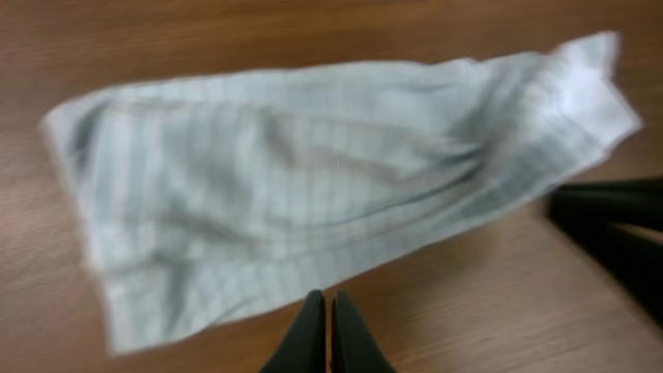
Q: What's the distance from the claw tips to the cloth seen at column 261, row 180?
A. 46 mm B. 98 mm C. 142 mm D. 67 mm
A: B. 98 mm
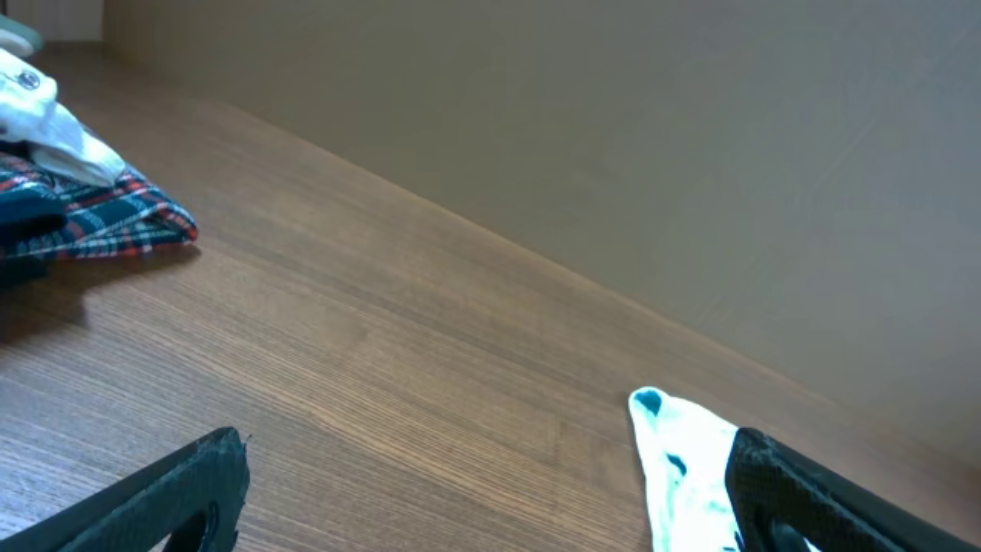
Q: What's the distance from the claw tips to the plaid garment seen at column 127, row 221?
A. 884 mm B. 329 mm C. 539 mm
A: B. 329 mm
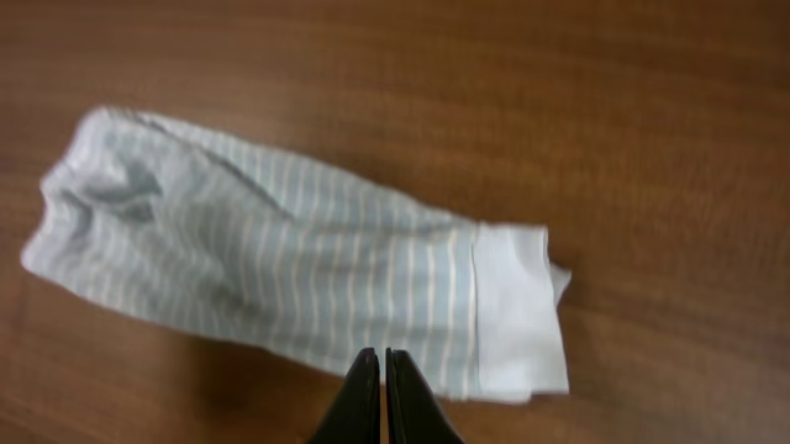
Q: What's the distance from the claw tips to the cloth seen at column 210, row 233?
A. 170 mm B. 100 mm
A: A. 170 mm
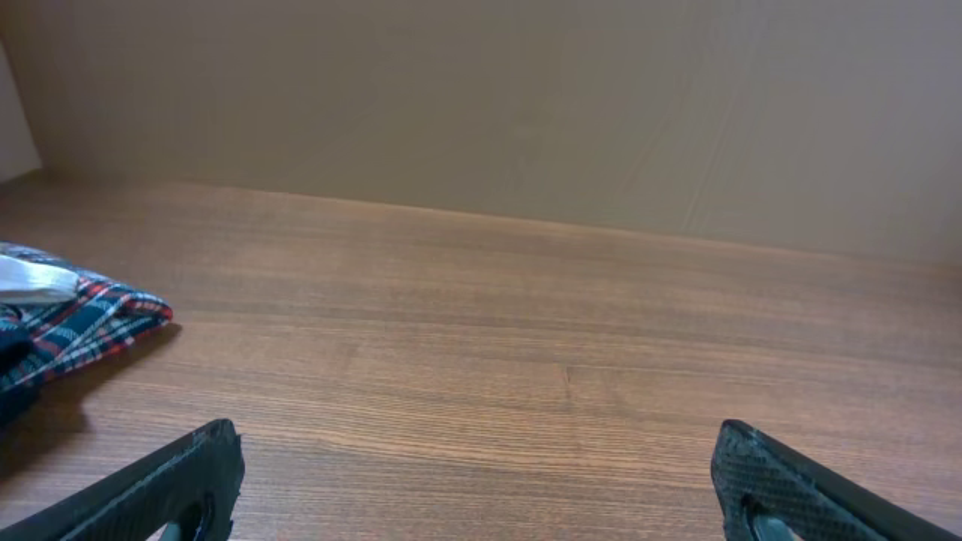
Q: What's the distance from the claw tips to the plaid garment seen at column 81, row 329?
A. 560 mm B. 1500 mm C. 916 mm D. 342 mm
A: D. 342 mm
